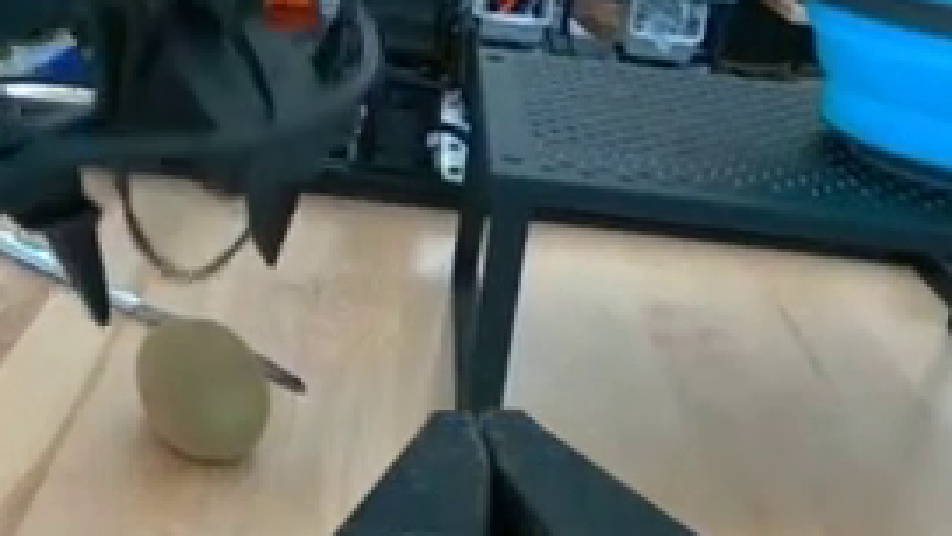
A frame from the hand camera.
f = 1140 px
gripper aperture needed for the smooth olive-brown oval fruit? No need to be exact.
approx. 53 mm
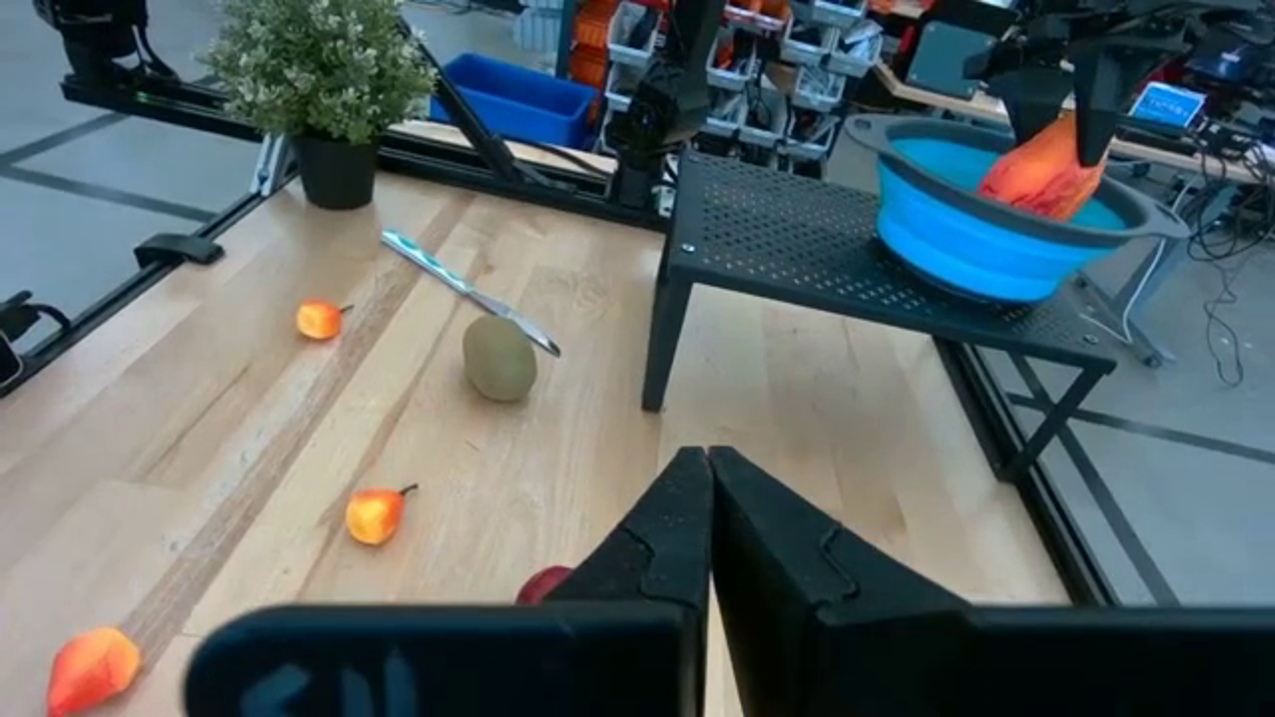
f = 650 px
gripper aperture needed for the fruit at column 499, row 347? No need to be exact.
approx. 51 mm
